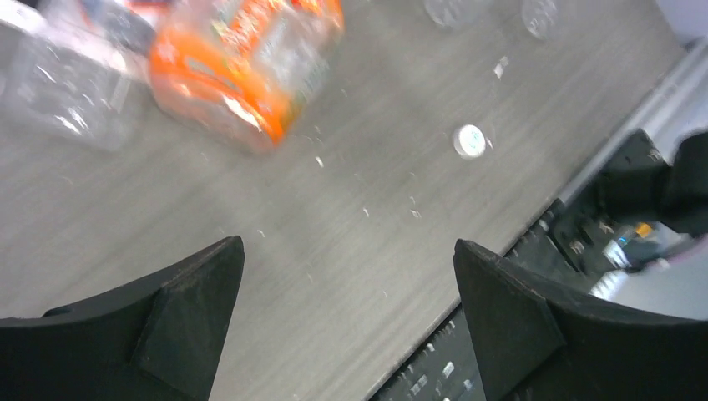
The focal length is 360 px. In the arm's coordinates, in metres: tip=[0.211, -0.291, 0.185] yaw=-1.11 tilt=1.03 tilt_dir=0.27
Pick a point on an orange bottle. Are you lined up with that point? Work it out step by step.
Orange bottle: at (240, 56)
Where the gripper would land if lowered straight down: (289, 247)
Gap right in the image ~ -0.047 m
Gap up in the image ~ 0.132 m
Image right, in the arm's axes = (cos(yaw), sin(yaw)) = (cos(-1.11), sin(-1.11)) = (0.445, -0.896)
Image up, in the arm's axes = (-sin(yaw), cos(yaw)) = (0.896, 0.445)
Move = gap right * image right + gap up * image up = -0.047 * (0.445, -0.896) + 0.132 * (0.896, 0.445) = (0.097, 0.101) m
Target = tip + move = (0.211, -0.291) + (0.097, 0.101) = (0.308, -0.190) m
Length of the move = sqrt(0.097**2 + 0.101**2) = 0.140 m
Lined up (within 0.02 m)? 0.140 >= 0.02, so no
